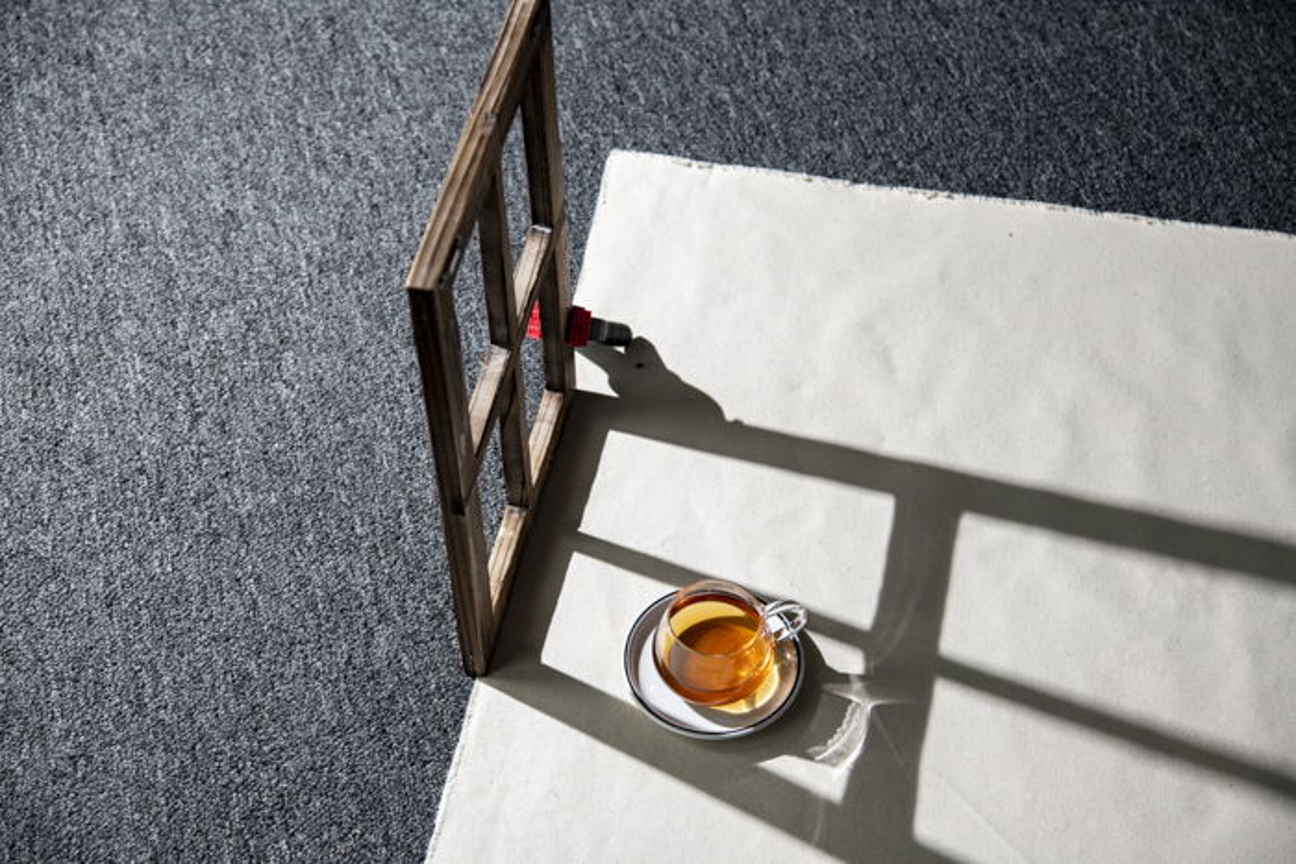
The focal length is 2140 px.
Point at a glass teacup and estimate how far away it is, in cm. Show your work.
Position in the image: (721, 641)
Edge pixels: (658, 666), (804, 607)
Size in the image = sqrt((804 - 658)^2 + (666 - 607)^2) = 157 px
Real size ≈ 11.9 cm
Depth = focal length * real size / size in the image = 2140 * 11.9 / 157 = 162.2 cm
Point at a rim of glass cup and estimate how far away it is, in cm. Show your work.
Position in the image: (732, 592)
Edge pixels: (665, 611), (767, 620)
Size in the image = sqrt((767 - 665)^2 + (620 - 611)^2) = 102 px
Real size ≈ 7.7 cm
Depth = focal length * real size / size in the image = 2140 * 7.7 / 102 = 161.5 cm
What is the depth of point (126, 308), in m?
2.08
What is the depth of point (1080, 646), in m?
1.68
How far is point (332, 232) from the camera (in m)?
2.13
